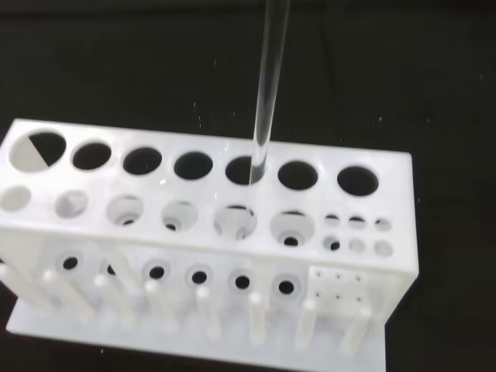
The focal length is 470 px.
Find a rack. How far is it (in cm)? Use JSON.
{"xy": [209, 233], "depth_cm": 23.2}
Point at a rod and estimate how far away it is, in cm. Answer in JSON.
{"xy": [268, 85], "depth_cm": 19.6}
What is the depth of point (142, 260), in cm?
31.7
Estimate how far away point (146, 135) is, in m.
0.27
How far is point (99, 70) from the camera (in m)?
0.42
